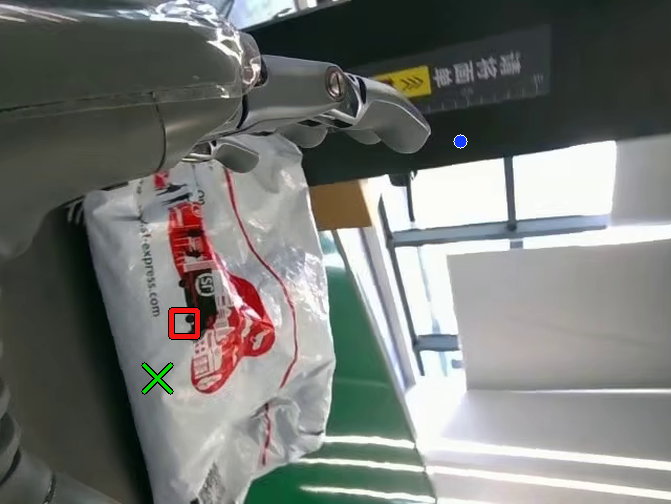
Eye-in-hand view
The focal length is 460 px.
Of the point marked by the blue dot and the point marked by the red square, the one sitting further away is the point marked by the blue dot.
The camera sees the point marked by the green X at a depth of 27.3 centimeters.
